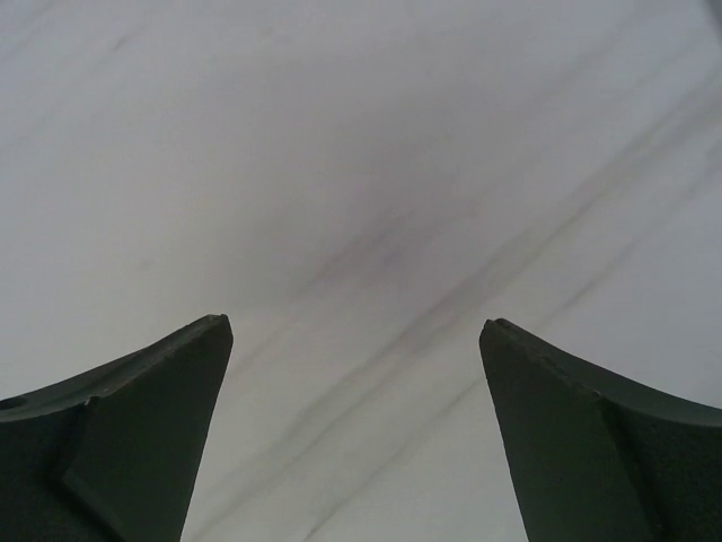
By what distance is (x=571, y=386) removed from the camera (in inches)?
3.47

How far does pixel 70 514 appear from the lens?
0.070 meters

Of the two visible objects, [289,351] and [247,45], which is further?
[247,45]

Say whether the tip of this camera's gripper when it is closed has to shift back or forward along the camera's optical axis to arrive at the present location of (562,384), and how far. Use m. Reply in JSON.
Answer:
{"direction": "back", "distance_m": 0.057}

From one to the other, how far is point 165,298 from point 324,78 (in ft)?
0.515

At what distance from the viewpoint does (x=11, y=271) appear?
243 millimetres

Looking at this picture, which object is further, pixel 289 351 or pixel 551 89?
pixel 551 89

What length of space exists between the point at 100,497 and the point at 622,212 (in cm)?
26.4

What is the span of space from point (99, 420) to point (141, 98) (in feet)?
0.804

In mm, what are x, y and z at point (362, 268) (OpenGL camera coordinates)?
(-1, 3, -241)

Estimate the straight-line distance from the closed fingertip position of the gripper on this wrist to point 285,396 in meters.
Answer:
0.098

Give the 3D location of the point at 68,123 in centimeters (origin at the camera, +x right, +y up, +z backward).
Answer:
(-17.6, 8.9, -26.1)

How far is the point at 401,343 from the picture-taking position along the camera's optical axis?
0.763ft

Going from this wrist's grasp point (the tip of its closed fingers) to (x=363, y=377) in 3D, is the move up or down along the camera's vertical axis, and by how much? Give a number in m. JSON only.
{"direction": "down", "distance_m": 0.036}

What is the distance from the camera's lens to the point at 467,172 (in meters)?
0.251

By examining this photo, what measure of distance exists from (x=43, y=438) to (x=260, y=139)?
0.220 metres

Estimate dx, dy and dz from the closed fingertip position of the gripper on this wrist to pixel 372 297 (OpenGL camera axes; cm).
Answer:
(1.0, 0.5, -8.9)

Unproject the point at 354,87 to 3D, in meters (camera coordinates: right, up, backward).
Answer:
(-0.006, 0.111, -0.263)

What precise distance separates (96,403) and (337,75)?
23.8 centimetres

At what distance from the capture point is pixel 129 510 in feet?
0.281

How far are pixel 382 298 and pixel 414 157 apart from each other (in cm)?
8.3

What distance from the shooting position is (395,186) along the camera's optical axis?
0.820ft

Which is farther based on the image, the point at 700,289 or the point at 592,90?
the point at 592,90

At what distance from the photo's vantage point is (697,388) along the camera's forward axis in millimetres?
226

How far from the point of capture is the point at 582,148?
25.3 centimetres
